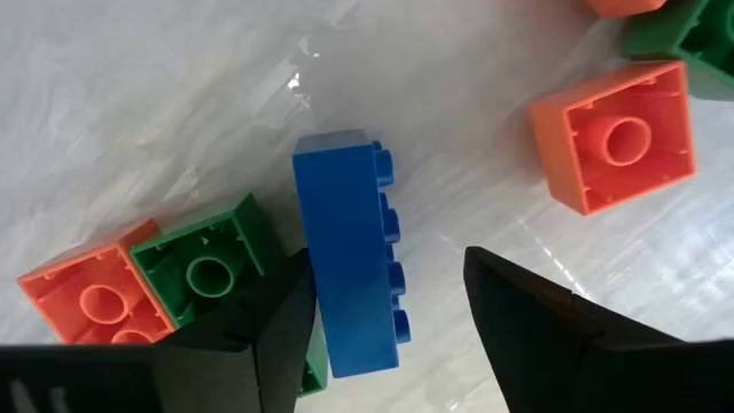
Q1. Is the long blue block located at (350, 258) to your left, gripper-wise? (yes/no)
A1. yes

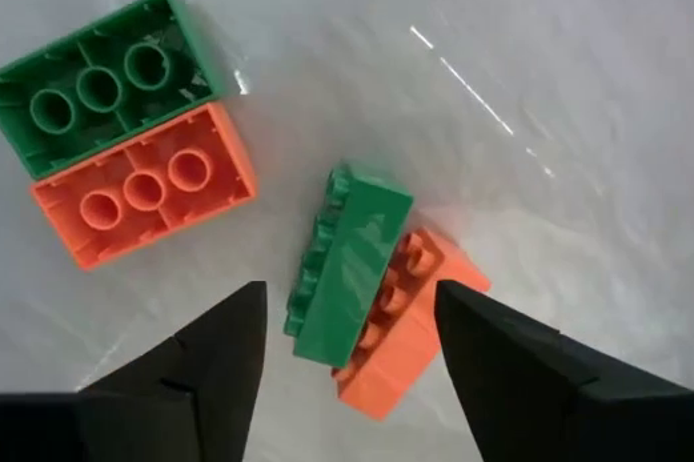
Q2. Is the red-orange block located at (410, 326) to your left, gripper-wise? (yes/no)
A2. no

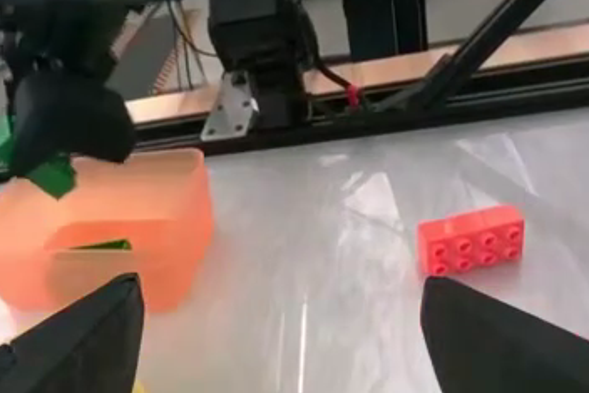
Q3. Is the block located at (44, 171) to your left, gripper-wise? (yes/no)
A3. yes

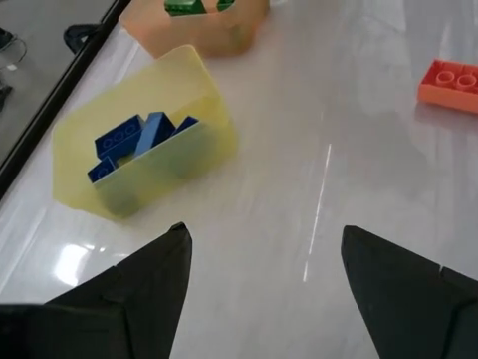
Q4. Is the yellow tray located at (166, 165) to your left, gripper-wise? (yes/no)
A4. yes

